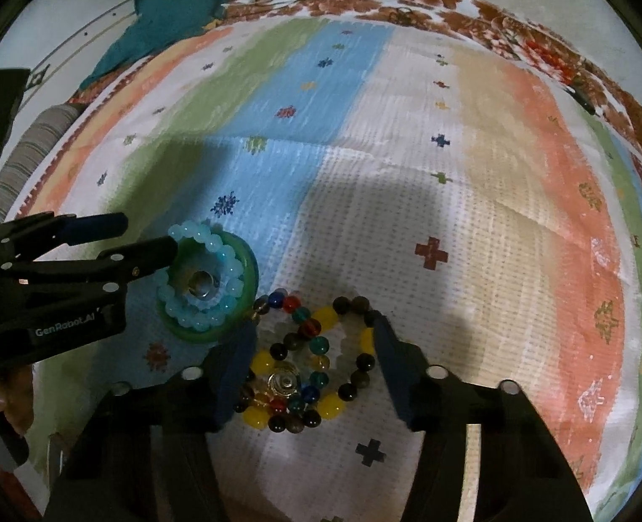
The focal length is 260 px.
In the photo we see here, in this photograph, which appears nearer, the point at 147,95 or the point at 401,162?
the point at 401,162

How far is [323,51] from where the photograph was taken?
26.6 centimetres

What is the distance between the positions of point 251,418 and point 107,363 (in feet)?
0.40

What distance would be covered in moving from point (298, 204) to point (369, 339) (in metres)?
0.09

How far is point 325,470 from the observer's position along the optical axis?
0.340 ft

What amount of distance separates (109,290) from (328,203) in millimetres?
131

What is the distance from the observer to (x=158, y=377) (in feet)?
0.42

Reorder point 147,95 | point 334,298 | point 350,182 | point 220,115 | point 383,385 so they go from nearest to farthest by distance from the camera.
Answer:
1. point 383,385
2. point 334,298
3. point 350,182
4. point 220,115
5. point 147,95

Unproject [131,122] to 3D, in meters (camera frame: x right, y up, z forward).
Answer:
(-0.258, 0.190, 0.245)

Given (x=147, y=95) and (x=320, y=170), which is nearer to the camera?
(x=320, y=170)

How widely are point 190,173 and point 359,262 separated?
6.19 inches

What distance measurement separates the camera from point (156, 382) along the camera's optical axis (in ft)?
0.42

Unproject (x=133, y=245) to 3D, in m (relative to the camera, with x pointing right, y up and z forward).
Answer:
(-0.096, 0.008, 0.108)

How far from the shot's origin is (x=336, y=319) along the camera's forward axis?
0.13 metres

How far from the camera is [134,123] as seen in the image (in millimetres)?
242

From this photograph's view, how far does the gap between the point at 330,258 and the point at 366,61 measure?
26.8 centimetres

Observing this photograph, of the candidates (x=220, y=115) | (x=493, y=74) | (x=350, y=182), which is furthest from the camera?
(x=493, y=74)

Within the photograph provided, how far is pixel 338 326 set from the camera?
0.437 feet

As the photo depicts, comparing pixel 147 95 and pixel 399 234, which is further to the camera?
pixel 147 95

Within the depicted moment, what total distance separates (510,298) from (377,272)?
8.8 cm

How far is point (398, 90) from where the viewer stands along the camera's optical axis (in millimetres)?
215

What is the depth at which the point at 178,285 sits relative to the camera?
0.504 feet

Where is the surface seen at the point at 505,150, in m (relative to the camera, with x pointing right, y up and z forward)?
(0.168, 0.100, 0.175)
